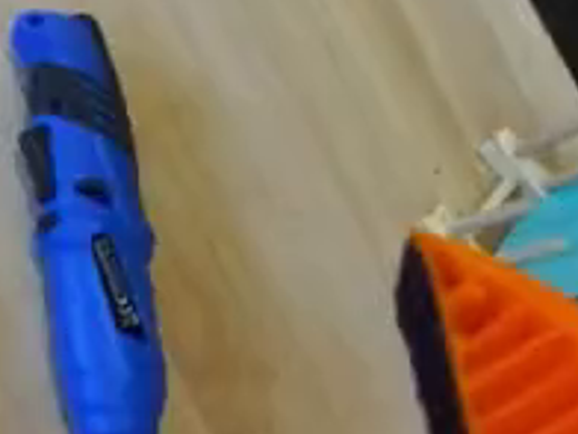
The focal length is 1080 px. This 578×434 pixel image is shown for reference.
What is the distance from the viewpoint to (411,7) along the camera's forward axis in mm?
634

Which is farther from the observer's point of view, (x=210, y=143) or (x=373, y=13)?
(x=373, y=13)

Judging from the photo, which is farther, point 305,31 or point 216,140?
point 305,31

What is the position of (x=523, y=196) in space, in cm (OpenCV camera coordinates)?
(12.8, -1.1, 62.7)

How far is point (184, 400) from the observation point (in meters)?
0.51

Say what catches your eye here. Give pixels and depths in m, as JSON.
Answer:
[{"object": "blue screwdriver", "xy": [78, 222], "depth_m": 0.459}]

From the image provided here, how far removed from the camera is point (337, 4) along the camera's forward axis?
2.001 feet

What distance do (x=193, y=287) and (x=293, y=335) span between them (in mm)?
58

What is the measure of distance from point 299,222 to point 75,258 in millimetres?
143

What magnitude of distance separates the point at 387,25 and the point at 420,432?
225 millimetres

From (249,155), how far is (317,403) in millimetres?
130

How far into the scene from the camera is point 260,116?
0.57 metres

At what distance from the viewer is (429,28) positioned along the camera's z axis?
25.04 inches

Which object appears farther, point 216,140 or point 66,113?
point 216,140

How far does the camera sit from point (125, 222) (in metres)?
0.47

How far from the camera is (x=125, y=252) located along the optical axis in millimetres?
465

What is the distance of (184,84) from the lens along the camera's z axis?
54.9 cm

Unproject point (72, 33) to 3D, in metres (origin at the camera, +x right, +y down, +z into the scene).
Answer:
(-0.099, -0.084, 0.489)
